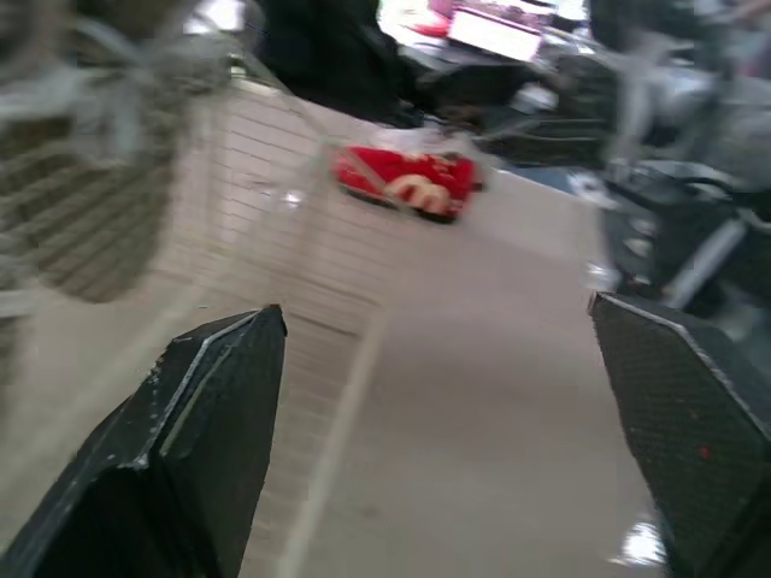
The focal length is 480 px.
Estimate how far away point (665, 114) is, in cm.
28.0
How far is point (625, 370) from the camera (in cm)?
8.9
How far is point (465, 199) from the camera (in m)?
0.56
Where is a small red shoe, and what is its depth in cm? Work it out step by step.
Position in the image: (435, 183)
Endpoints: (335, 166), (470, 193)
Size in the image = sqrt((470 - 335)^2 + (193 - 166)^2) = 138 px
Real size: about 15.9 cm
Distance = focal length * real size / size in the image = 480 * 15.9 / 138 = 55.3 cm
